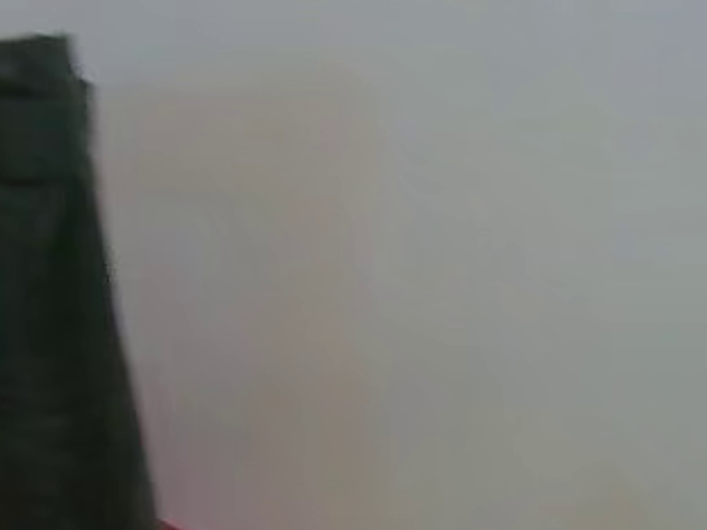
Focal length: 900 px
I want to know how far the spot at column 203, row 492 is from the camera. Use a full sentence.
The spot at column 203, row 492 sits 0.419 meters from the camera.

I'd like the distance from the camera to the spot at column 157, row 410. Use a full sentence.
The distance from the camera to the spot at column 157, row 410 is 0.422 meters.

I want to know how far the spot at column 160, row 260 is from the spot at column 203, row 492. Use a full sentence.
The real-world distance between the spot at column 160, row 260 and the spot at column 203, row 492 is approximately 0.113 meters.

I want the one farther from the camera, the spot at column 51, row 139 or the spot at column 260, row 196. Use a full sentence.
Between the spot at column 51, row 139 and the spot at column 260, row 196, the more distant from the lens is the spot at column 260, row 196.

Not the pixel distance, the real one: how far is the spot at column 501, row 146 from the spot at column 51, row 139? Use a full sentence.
The spot at column 501, row 146 and the spot at column 51, row 139 are 0.160 meters apart.

